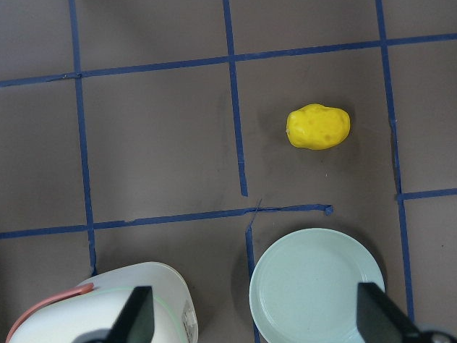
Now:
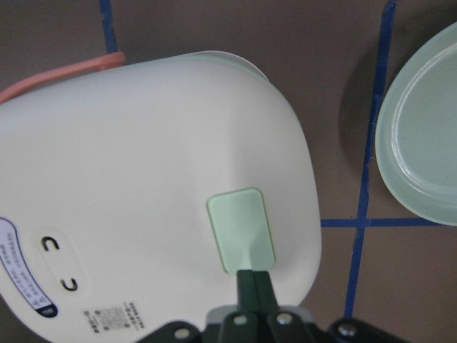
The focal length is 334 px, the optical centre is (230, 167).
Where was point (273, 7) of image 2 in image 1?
[185, 233]
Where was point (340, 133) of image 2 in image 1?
[234, 302]
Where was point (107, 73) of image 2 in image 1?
[84, 298]
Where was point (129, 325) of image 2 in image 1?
out of view
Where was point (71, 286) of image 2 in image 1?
out of view
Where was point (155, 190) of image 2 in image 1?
out of view
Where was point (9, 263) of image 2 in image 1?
out of view
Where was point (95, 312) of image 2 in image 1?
out of view
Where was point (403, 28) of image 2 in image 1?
[258, 239]
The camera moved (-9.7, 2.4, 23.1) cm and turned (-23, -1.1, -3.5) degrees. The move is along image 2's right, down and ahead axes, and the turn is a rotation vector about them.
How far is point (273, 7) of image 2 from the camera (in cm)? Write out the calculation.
Match in image 1: (185, 233)
Lens distortion: small
Corrected for the turn = (185, 233) rotated by (23, 1.1, 3.5) degrees = (192, 94)
Disparity in y = 94 - 7 = 87 px
Pixels from centre = 94 - 167 = -73 px
Depth = (focal length * move down - pixels from centre * move ahead) / disparity = (334 * 2.4 - (-73) * 23.1) / 87 = (801.6 - (-1686.3)) / 87 = 2487.9 / 87 = 28.6 cm
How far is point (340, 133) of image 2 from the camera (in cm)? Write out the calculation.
Match in image 1: (234, 302)
Lens distortion: small
Corrected for the turn = (234, 302) rotated by (23, 1.1, 3.5) degrees = (236, 161)
Disparity in x = 236 - 340 = -104 px
Pixels from centre = 236 - 230 = 6 px
Depth = (focal length * move right - pixels from centre * move ahead) / disparity = (334 * (-9.7) - 6 * 23.1) / (-104) = (-3239.8 - 138.6) / (-104) = -3378.4 / (-104) = 32.5 cm
